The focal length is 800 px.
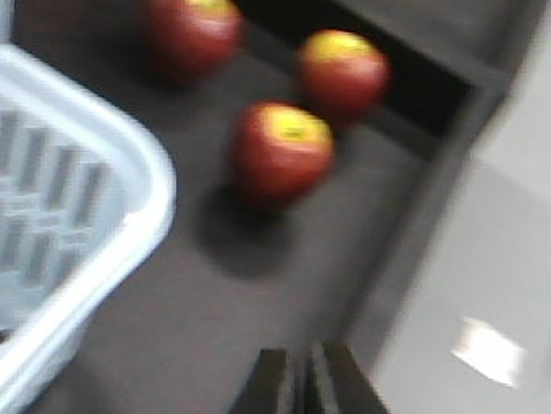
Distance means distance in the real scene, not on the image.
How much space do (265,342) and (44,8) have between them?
0.35m

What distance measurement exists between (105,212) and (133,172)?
3.2cm

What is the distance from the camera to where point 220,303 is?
0.53 m

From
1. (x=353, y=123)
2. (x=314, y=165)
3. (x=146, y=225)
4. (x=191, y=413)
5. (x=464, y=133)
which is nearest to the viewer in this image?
(x=146, y=225)

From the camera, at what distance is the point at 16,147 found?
1.381 ft

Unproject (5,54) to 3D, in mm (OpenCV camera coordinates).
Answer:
(-132, -75, 398)

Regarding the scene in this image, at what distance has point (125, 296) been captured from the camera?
502 mm

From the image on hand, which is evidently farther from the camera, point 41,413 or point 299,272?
point 299,272

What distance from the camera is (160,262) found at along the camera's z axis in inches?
20.98

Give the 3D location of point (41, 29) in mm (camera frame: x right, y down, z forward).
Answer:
(-188, -142, 652)

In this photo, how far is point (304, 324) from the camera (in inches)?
21.26

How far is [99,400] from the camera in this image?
448 mm

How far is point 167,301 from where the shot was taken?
0.51 metres

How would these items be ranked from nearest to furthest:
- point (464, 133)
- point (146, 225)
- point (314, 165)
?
point (146, 225), point (314, 165), point (464, 133)

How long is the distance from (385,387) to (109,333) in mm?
189

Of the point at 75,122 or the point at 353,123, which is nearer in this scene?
the point at 75,122

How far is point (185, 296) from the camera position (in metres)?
0.52

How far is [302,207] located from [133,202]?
0.885ft

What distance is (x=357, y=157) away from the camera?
0.69 m

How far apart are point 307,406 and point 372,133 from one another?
63.5cm

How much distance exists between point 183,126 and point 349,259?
0.17m

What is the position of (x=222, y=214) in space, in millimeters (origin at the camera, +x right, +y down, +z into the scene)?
(-39, 6, 585)
